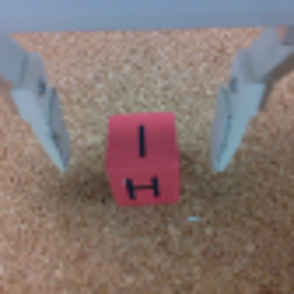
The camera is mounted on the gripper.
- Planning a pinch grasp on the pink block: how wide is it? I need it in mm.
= 33
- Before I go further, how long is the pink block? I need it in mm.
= 47
